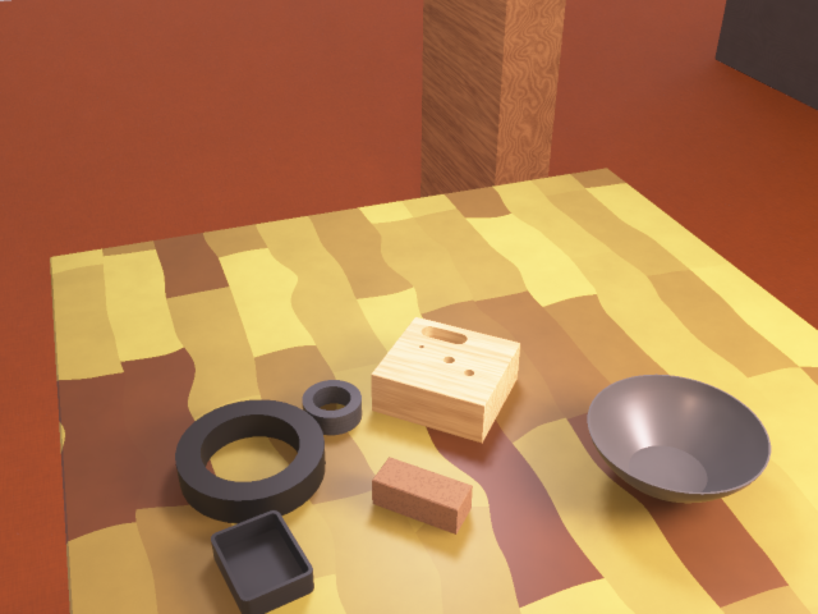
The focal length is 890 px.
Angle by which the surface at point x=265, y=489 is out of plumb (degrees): 89
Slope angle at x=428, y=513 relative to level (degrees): 90
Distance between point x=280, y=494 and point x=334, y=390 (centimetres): 13.3
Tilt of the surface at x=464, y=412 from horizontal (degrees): 90
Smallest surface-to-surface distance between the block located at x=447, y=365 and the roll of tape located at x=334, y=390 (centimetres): 0.9
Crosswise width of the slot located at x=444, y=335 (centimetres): 1.7
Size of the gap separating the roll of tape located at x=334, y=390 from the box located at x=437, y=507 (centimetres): 6.6
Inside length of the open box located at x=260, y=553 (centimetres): 6.0
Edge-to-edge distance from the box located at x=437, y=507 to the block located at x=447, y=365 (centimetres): 7.0
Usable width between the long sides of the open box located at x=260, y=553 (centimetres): 4.6
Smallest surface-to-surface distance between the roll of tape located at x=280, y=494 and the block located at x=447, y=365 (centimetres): 5.9
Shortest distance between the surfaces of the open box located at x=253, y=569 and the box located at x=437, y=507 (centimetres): 7.0
